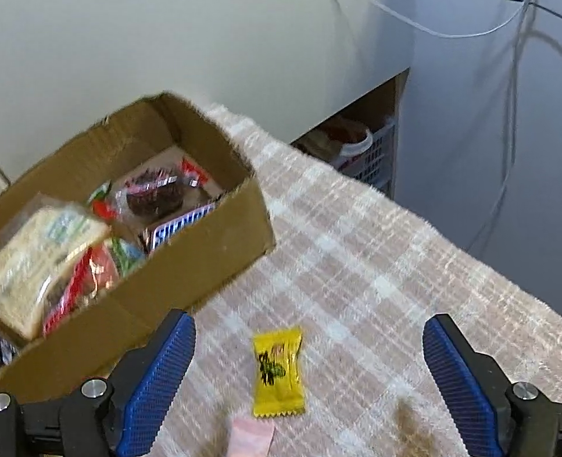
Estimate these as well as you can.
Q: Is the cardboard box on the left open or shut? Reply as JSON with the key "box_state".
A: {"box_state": "open"}
Q: Based on this photo, what's the distance between pixel (460,120) and the basket at (362,146) (meters)? Tell me briefly.
A: Somewhere around 0.19 m.
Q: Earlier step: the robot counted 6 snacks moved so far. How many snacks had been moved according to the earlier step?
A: 6 snacks
Q: Please report the distance between the lens and the point at (101,1). (Unit: meters) Answer in a sentence.
A: The point at (101,1) sits about 0.24 m away.
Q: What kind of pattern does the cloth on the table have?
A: The cloth has a pale checked pattern.
Q: Report the point-to-point distance between the cardboard box at (188,263) and pixel (280,259). (Unit: meters) Tell me briefly.
A: Best guess: 0.06 m.
Q: what is distance between pixel (276,74) and the yellow candy at (278,373)
(Unit: meters) Tell me briefly.
A: Looks like 0.37 m.
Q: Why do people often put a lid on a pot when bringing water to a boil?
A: A lid keeps the heat in, so the water boils sooner.
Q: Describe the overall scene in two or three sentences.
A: A gripper with two dark, blue-edged fingers is held over a table covered with a pale cloth. A small yellow packet and part of a pink item lie on the cloth, and an open container of packaged snacks stands on the left. Behind the table are pale, plain surfaces and a hanging cable.
